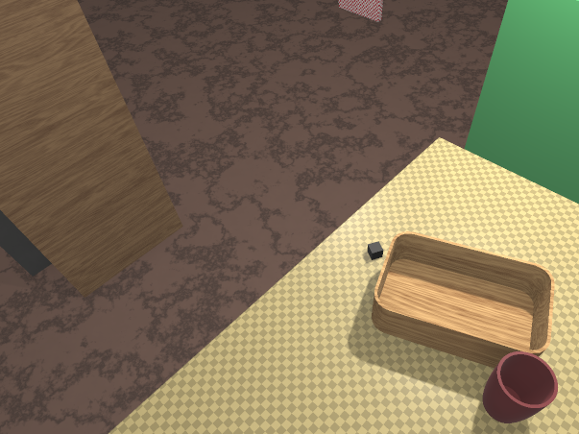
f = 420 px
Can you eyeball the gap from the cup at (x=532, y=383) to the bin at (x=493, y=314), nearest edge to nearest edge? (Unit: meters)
0.01
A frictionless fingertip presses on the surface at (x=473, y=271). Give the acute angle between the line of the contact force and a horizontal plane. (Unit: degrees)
0
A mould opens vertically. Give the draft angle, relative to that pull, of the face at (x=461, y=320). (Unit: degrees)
90
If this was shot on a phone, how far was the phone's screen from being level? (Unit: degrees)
42
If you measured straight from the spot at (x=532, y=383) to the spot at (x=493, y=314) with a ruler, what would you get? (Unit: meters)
0.12
